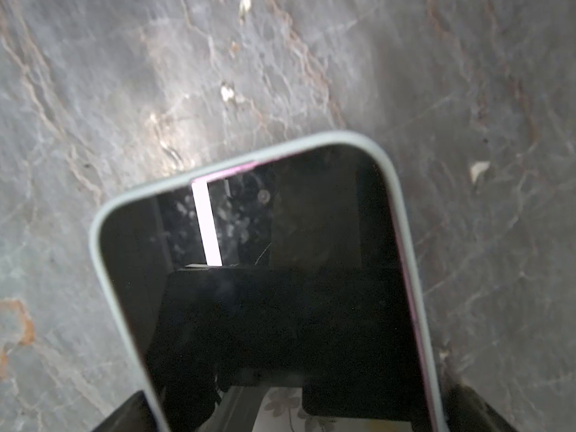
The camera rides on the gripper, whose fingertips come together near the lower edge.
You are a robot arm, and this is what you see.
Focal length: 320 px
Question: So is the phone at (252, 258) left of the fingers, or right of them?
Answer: left

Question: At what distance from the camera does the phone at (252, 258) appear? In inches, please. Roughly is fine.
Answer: 3 inches

